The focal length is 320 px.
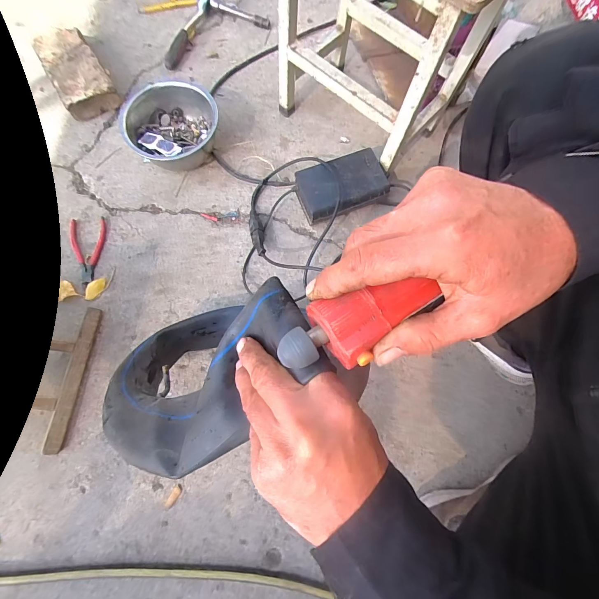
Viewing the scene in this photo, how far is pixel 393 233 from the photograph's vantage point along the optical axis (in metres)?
0.178

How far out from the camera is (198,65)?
73.3 cm

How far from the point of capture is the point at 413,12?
1.401 feet

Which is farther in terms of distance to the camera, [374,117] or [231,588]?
[374,117]

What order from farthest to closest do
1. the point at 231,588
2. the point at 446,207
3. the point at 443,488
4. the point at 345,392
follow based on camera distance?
the point at 443,488 → the point at 231,588 → the point at 345,392 → the point at 446,207

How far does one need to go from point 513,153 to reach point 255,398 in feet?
0.815

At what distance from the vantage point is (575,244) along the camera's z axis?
0.163 m

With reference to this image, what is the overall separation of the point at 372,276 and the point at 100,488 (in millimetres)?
580

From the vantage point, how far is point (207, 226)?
642 millimetres

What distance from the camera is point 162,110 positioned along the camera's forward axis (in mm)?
664

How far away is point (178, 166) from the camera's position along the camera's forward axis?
66.2cm

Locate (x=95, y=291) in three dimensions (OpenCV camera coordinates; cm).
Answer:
(-37.0, -1.5, 58.7)

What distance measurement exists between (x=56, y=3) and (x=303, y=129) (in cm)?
61.6

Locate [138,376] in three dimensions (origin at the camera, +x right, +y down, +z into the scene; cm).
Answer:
(-22.1, 10.6, 44.6)

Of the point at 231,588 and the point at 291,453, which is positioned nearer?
the point at 291,453

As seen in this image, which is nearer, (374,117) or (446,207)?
(446,207)

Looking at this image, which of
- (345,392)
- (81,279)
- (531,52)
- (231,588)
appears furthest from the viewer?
(81,279)

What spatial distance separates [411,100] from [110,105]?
0.604 m

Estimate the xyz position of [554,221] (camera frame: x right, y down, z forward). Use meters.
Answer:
(0.129, -0.039, 0.164)

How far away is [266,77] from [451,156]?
0.458 m

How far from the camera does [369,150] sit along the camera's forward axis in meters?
0.636

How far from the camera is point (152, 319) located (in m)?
0.587

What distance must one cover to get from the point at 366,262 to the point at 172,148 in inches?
24.06
